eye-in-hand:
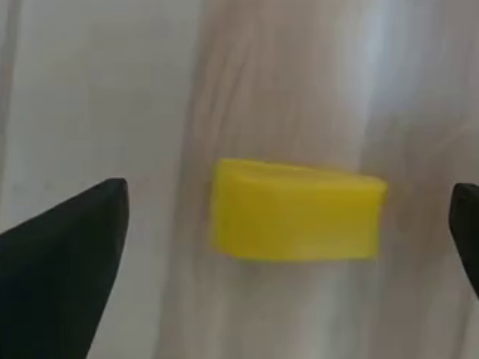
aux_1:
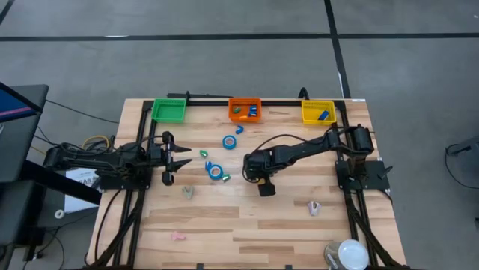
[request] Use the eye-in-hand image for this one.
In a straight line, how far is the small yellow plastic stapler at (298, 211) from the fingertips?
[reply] From the fingertips, the distance to the small yellow plastic stapler at (298, 211) comes to 0.7 centimetres.
